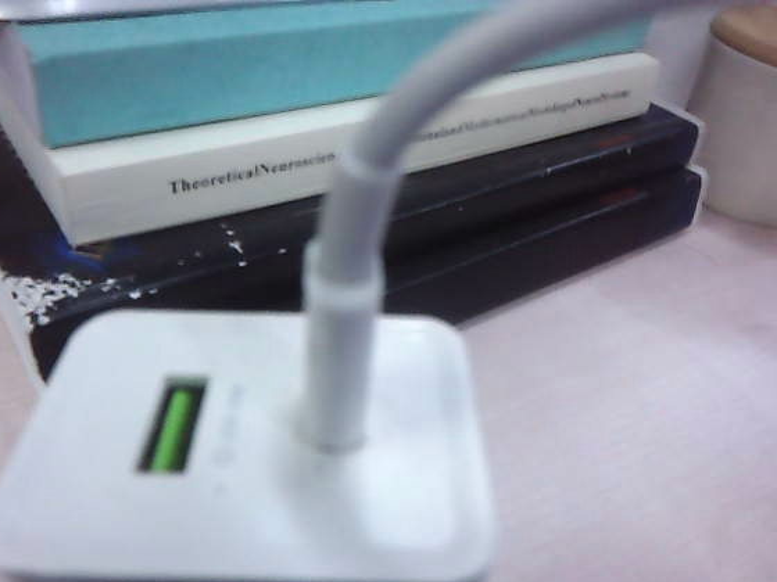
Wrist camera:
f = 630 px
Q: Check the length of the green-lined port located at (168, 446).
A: 1.1cm
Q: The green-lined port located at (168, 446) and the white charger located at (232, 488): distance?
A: 0.9cm
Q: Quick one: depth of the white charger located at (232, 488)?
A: 6.7cm
